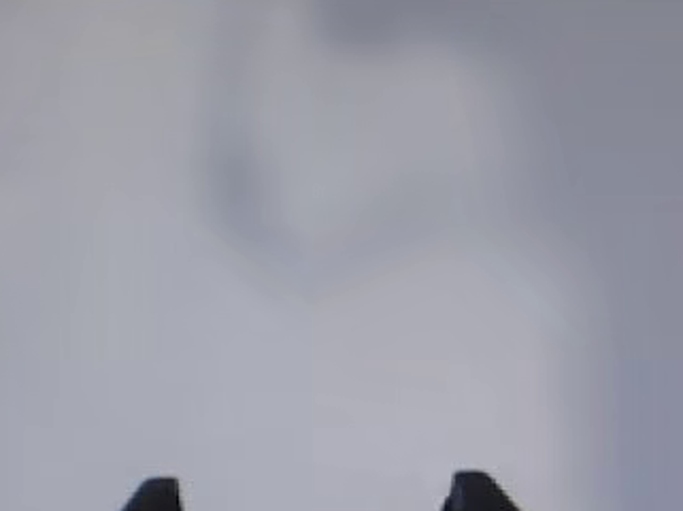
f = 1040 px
Input: how about point <171, 262>, is it farther than 80 cm from the camera
Yes or no?
Output: No.
Input: how far away is point <437, 424> from the camera in this shot
Reply in plain English.
Output: Maybe 31.9 cm.
Input: Report the depth value at point <562, 33>. Reply in plain English.
Output: Close to 29.9 cm.
Input: Camera distance of point <518, 171>? Reply in plain English.
Output: Point <518, 171> sits about 30.6 cm away.
